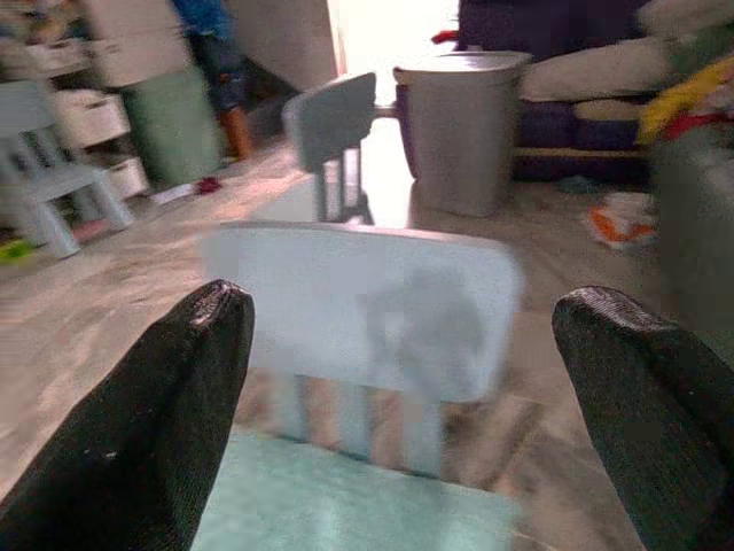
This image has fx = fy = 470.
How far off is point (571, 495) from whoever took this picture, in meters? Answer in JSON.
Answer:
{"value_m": 0.858}
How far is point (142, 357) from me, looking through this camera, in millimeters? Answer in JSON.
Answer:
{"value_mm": 70}
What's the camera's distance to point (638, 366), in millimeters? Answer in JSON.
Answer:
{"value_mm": 73}
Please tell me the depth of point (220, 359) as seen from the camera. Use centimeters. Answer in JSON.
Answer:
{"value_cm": 8.2}
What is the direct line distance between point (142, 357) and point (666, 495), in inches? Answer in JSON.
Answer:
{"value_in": 3.1}
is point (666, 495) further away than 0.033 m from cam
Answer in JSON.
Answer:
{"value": true}
